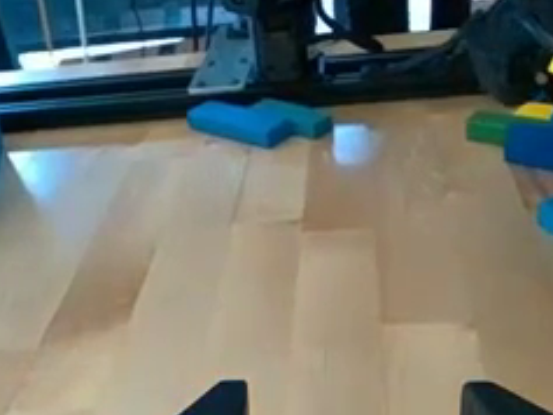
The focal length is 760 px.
Prompt: Estimate depth: the spot at pixel 325,315. Give it in m. A rough figure will do.
Response: About 0.40 m.

Prompt: Would the spot at pixel 423,162 be more than 1.3 m from the camera in this shot?
Response: No.

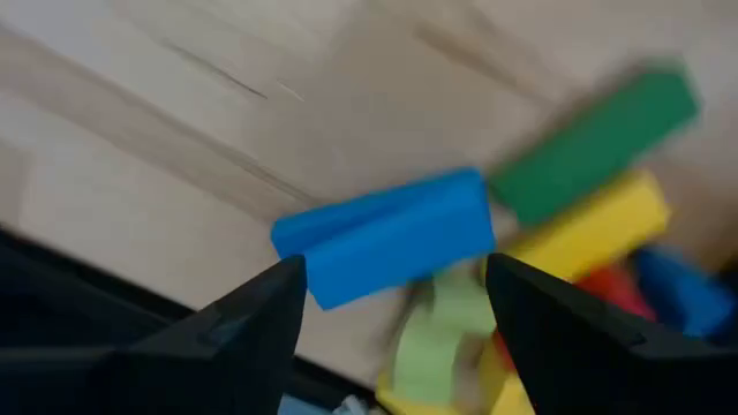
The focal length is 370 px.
Prompt: Estimate depth: the long blue rectangular block seen at 386,240. Give it in m. A rough figure will do.
Response: About 0.14 m.

Prompt: Would the spot at pixel 718,304 be more than 0.07 m from the camera in this shot?
Response: Yes.

